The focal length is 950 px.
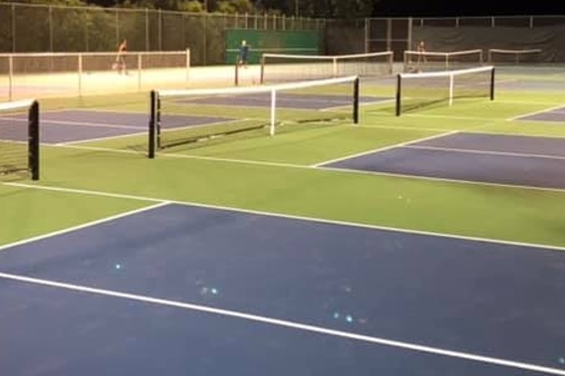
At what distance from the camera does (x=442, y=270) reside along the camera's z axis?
24.0 ft

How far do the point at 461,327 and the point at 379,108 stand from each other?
16180mm

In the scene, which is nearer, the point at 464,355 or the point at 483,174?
the point at 464,355

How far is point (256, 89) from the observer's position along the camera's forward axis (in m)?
15.5

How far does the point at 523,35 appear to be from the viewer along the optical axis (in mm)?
56056

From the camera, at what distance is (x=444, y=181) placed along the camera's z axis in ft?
37.8

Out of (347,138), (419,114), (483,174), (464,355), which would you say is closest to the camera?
(464,355)

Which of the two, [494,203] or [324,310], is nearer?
[324,310]

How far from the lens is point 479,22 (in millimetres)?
63830

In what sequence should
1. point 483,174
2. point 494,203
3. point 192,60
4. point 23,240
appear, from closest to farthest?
point 23,240, point 494,203, point 483,174, point 192,60

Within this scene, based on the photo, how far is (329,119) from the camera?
19169mm

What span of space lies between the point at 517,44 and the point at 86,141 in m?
45.2

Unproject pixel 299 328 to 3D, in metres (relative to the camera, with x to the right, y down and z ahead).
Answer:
(0.10, 0.85, 5.85)

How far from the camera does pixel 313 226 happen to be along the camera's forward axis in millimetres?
8828

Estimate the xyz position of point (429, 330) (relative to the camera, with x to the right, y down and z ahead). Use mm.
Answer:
(881, 851, 5844)

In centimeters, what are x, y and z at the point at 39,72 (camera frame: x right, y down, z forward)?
(-822, -391, 3140)

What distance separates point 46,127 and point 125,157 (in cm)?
487

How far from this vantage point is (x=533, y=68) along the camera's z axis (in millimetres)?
49432

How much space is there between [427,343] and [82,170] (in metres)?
7.29

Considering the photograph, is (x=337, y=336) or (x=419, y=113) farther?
(x=419, y=113)

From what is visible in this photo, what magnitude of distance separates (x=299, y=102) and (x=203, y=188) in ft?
46.0

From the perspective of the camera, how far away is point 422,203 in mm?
10077

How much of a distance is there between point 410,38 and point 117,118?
115 ft
